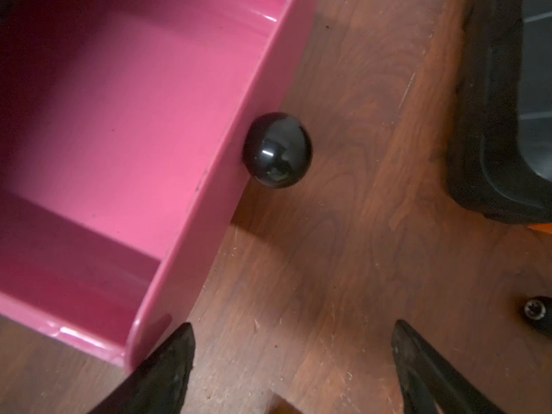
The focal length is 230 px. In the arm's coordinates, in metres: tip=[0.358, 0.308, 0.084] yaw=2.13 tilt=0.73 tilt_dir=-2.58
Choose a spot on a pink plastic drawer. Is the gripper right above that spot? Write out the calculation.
Pink plastic drawer: at (122, 94)
Where the gripper would land: (295, 308)
Gap right in the picture ≈ -0.105 m
Gap up in the picture ≈ 0.120 m
Picture right, in the arm's axes = (cos(yaw), sin(yaw)) = (cos(2.13), sin(2.13)) = (-0.531, 0.848)
Picture up, in the arm's axes = (-sin(yaw), cos(yaw)) = (-0.848, -0.531)
Move = gap right × picture right + gap up × picture up = -0.105 × (-0.531, 0.848) + 0.120 × (-0.848, -0.531) = (-0.046, -0.153) m
Target = tip + move = (0.358, 0.308) + (-0.046, -0.153) = (0.312, 0.155) m
Length of the move = √((-0.046)² + (-0.153)²) = 0.160 m
Lined up (within 0.02 m)? 0.160 ≥ 0.02, so no
